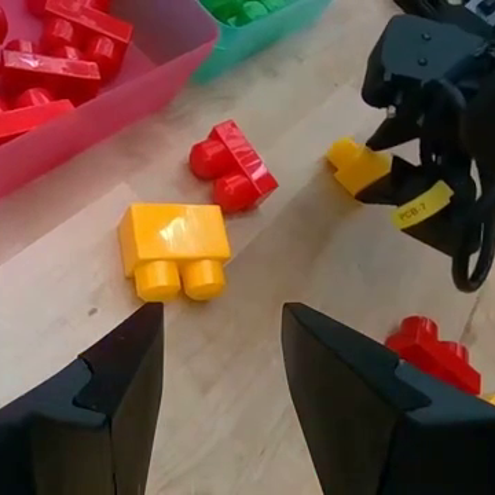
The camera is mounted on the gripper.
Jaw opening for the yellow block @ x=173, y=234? 7.1 cm
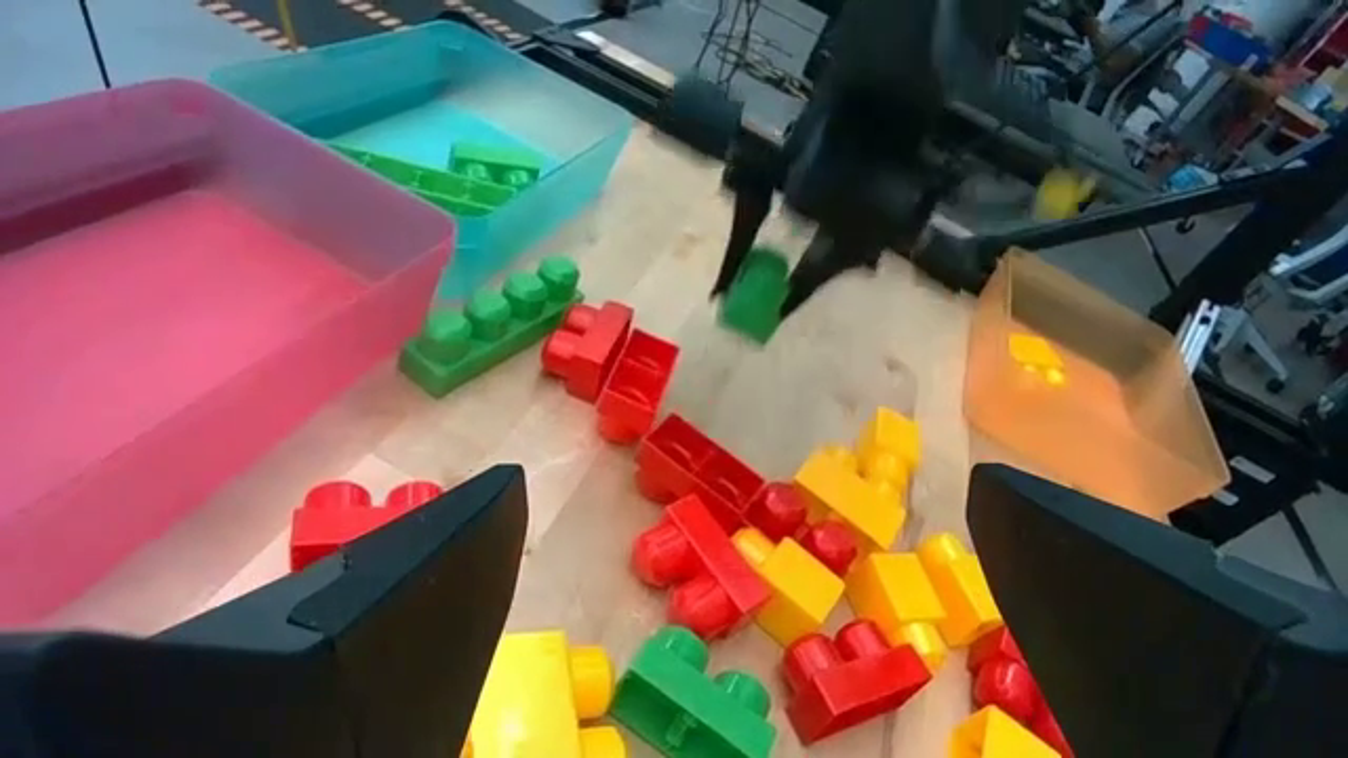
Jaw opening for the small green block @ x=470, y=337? 4.1 cm
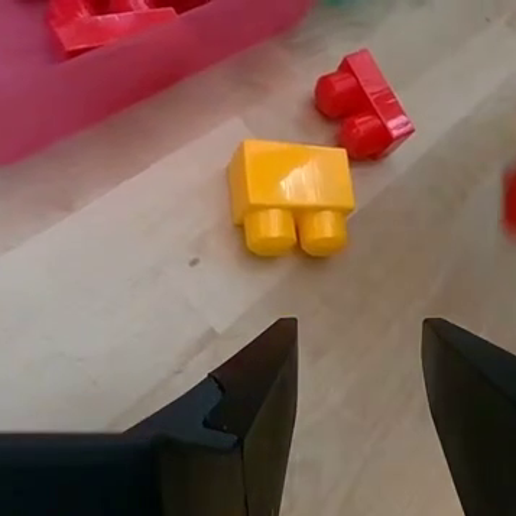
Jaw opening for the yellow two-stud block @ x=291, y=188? 6.9 cm
